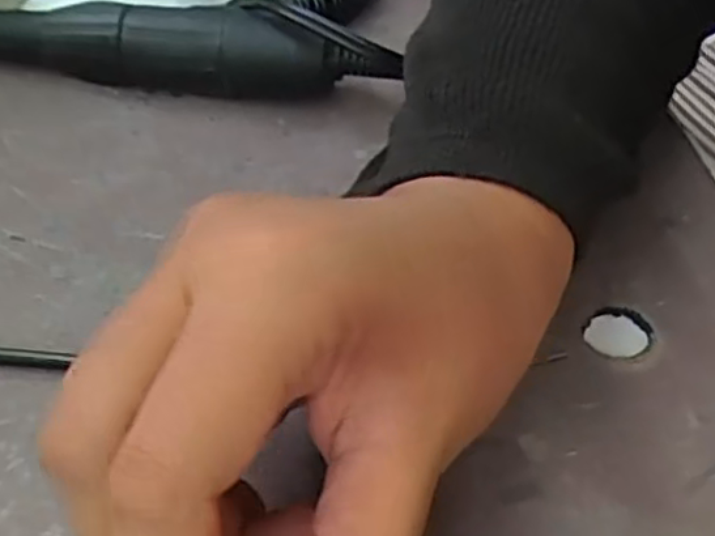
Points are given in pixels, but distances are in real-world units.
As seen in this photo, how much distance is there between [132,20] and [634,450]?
21.2 centimetres

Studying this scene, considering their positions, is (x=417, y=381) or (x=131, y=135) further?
(x=131, y=135)

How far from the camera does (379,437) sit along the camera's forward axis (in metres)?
0.149

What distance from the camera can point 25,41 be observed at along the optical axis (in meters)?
0.292

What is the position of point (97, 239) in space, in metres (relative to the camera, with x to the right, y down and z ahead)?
(-0.079, -0.009, 0.245)

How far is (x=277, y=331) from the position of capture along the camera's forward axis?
128 mm

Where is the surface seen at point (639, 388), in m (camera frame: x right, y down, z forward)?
(0.073, 0.032, 0.214)

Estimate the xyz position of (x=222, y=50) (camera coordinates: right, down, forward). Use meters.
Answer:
(-0.046, -0.074, 0.277)

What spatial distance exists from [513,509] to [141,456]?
10.3cm

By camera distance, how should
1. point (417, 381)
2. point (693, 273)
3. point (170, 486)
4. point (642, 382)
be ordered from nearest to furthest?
point (170, 486), point (417, 381), point (642, 382), point (693, 273)

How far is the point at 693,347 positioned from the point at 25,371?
0.180 metres

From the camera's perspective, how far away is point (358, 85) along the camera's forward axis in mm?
288

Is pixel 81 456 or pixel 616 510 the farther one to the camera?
pixel 616 510

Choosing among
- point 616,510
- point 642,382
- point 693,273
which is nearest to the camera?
point 616,510

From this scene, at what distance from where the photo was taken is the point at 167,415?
0.399ft

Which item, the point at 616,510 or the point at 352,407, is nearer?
the point at 352,407

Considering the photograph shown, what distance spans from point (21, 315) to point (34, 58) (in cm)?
11.7

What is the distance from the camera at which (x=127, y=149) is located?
0.275 meters

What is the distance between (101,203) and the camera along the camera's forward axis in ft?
0.843

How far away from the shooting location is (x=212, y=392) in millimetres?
123

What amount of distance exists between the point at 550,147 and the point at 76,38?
0.176 m

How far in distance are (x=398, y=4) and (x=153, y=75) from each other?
0.377 feet

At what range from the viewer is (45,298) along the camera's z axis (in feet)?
0.757
